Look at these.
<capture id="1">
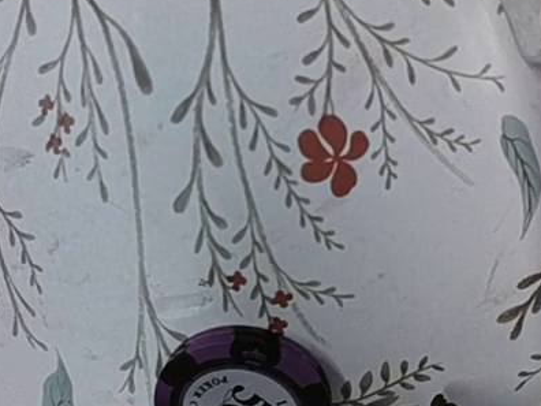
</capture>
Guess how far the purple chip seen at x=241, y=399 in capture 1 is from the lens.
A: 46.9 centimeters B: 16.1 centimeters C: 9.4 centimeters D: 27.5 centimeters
C
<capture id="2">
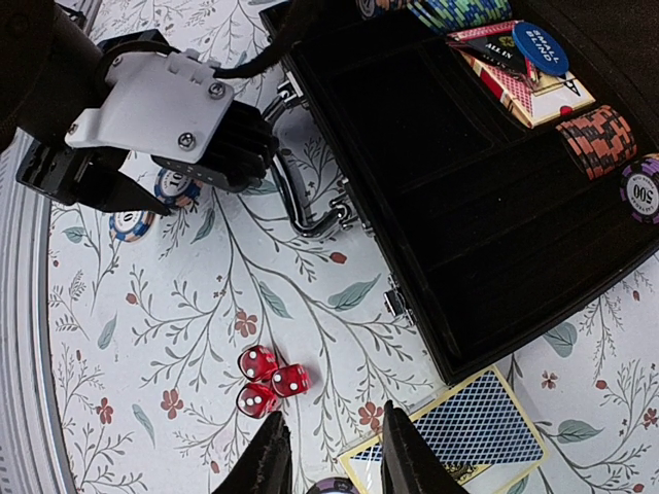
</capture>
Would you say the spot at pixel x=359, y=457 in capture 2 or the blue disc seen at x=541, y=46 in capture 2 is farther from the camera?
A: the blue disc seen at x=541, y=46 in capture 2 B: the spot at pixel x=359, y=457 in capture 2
A
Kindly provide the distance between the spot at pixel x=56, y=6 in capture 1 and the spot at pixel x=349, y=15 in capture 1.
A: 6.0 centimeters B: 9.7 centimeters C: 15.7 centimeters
A
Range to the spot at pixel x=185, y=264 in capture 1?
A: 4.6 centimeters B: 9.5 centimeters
B
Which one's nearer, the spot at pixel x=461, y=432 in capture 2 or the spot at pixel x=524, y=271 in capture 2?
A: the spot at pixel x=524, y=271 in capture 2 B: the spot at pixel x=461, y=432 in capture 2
B
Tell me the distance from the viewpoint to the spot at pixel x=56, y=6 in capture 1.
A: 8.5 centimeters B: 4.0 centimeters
A
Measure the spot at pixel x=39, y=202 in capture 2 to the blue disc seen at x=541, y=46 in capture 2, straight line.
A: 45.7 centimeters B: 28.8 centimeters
A
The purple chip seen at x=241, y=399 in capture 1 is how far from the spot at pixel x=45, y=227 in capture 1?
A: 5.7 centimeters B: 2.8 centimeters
A
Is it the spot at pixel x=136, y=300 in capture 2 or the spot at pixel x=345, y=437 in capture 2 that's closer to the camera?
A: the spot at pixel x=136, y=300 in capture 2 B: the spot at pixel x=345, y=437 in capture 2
B
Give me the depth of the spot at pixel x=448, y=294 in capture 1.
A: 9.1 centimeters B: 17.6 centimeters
A
